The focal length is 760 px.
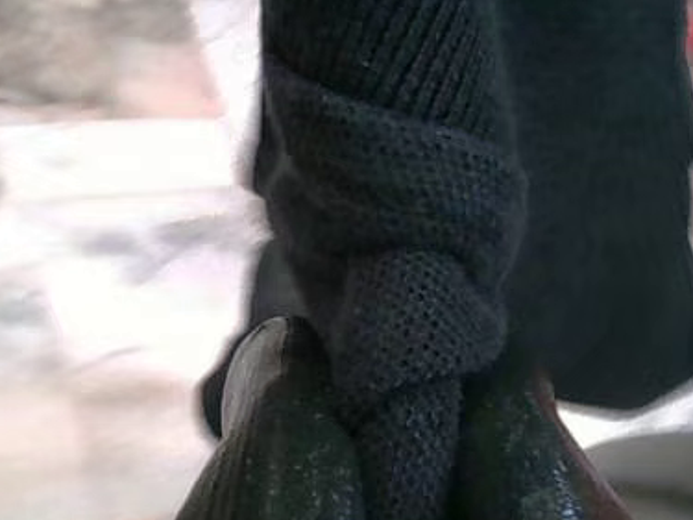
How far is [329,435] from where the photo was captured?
2.53 inches

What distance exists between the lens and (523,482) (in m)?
0.057

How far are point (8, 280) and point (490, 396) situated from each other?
94.8cm

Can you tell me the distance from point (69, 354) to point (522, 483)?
90.1cm

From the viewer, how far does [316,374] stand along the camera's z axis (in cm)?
7.1

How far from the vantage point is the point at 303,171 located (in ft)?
0.235

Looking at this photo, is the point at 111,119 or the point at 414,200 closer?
the point at 414,200

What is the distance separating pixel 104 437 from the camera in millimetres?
850

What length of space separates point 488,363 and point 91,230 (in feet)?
3.118

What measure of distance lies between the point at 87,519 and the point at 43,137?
502mm

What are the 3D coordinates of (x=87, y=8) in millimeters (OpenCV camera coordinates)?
(-378, -367, 1104)

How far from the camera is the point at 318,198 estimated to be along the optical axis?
7.1 centimetres

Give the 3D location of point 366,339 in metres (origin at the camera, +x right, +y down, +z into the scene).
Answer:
(0.002, 0.007, 0.066)

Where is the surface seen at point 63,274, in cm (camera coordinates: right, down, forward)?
(-35.2, 1.9, 92.4)

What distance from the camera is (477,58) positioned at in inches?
2.69

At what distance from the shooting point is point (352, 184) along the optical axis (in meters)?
0.068

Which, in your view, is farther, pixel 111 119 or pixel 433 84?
pixel 111 119

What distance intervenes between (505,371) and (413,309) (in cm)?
1.0

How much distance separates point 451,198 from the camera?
67mm
